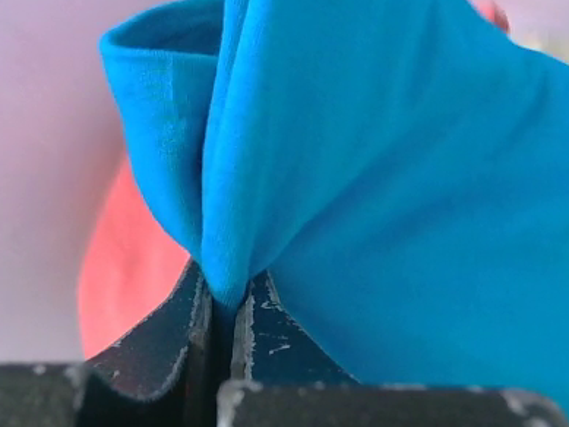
Prompt: From the camera, how far is point 322,142, in millimeters? Just the number.
Response: 130

Prompt: From the camera, how far is point 126,282, in millimeters? Just the number.
Response: 332

Prompt: From the camera, how far is point 445,148, in millimeters? Just the number.
Response: 185

Prompt: From the camera, how far is point 51,54, in millimeters? Just the number.
Response: 365

